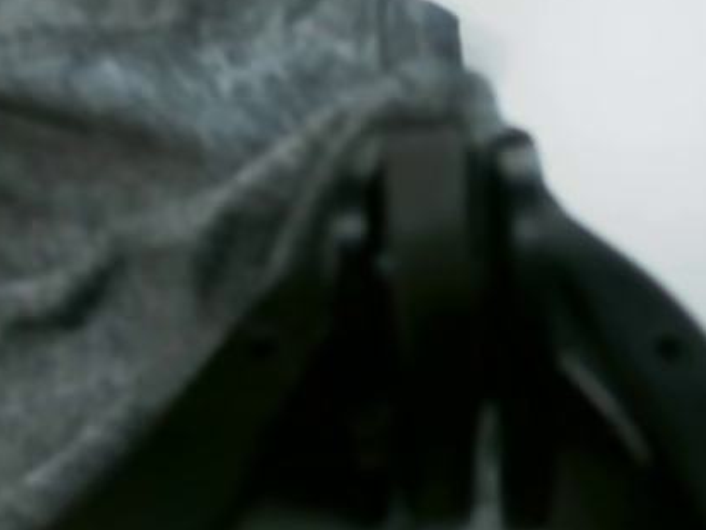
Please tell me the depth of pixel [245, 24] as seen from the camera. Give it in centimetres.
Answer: 21.7
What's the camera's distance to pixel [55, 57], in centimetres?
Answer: 21.4
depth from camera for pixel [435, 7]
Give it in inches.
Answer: 8.6
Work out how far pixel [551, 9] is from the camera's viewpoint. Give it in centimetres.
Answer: 22.4
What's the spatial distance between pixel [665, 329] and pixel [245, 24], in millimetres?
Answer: 156
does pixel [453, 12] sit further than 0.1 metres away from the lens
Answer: yes
